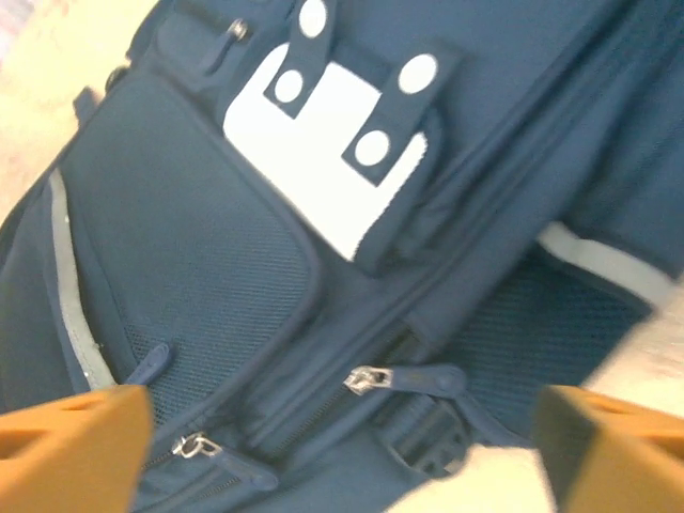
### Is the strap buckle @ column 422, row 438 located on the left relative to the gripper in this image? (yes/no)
no

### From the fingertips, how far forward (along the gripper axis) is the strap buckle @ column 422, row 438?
4.8 cm

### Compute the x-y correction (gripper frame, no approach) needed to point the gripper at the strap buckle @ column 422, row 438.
3.2 cm right / 6.8 cm down

